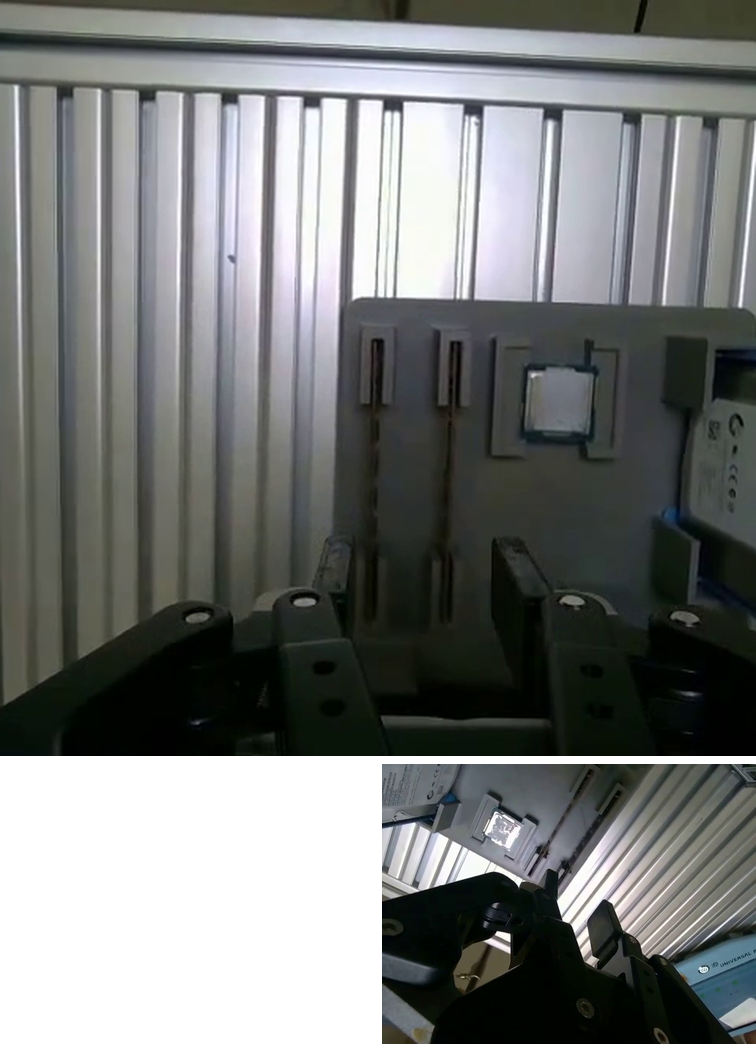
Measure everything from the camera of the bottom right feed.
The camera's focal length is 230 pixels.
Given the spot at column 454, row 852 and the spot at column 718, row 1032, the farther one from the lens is the spot at column 454, row 852.
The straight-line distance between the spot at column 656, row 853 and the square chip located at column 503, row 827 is 19 centimeters.
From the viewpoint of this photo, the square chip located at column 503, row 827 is 26 centimeters away.
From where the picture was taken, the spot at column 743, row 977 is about 37 centimeters away.
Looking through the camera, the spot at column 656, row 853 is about 30 centimeters away.
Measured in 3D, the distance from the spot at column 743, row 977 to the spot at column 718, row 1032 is 38 centimeters.
